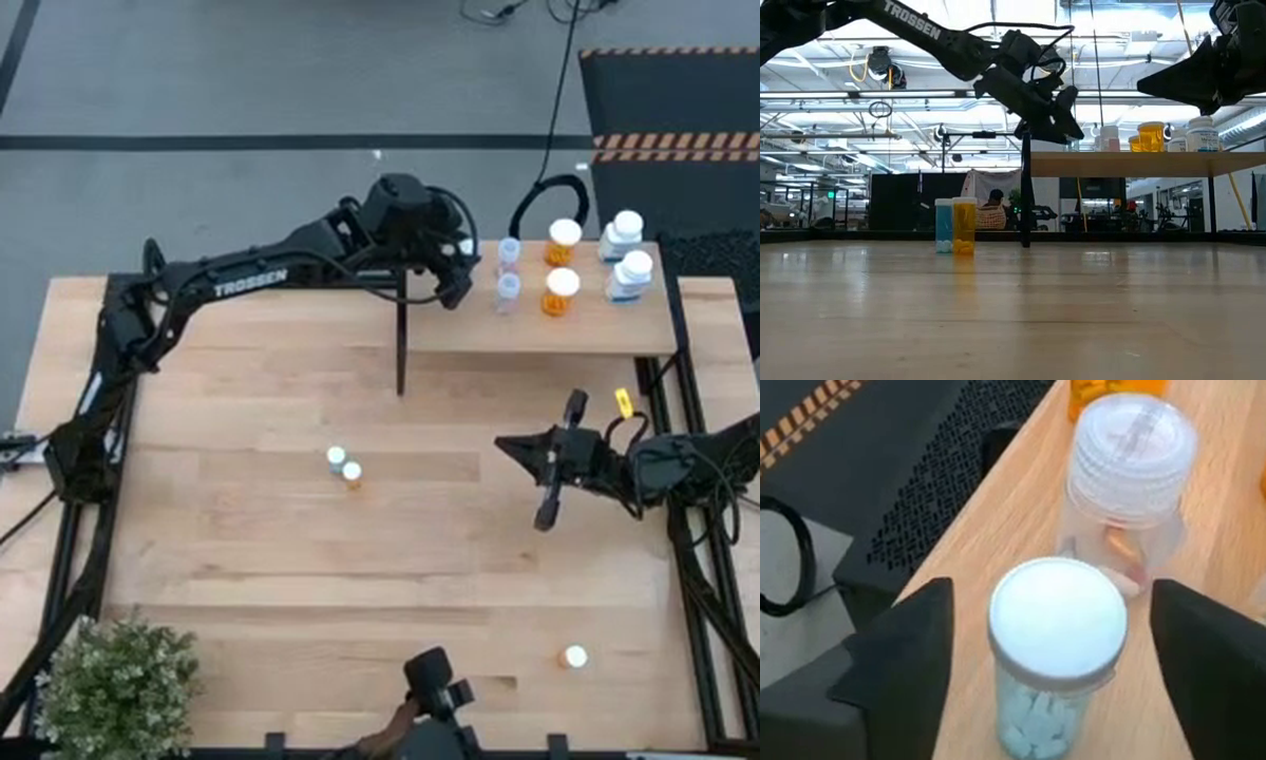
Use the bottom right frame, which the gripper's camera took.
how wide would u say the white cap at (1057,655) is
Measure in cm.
2.6cm
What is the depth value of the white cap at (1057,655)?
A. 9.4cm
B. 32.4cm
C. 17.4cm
A
